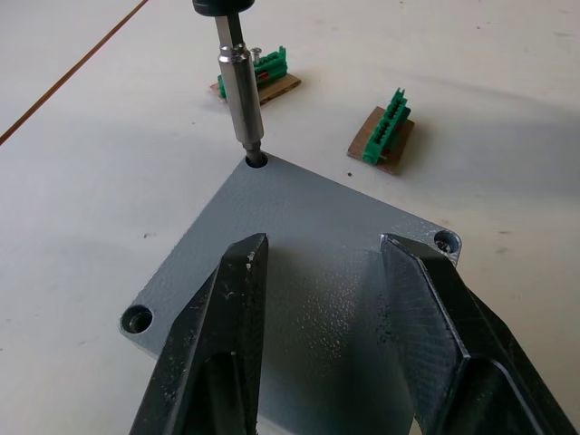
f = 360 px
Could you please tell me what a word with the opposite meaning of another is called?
It is called an antonym.

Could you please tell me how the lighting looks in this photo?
Soft and fairly bright

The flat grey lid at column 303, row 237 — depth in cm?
10.2

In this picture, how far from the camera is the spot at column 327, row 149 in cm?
20.2

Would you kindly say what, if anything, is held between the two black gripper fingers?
Nothing that can be seen

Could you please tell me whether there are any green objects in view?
Yes, there are green parts on small brown pieces.

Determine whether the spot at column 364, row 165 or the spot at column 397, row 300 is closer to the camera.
spot at column 397, row 300

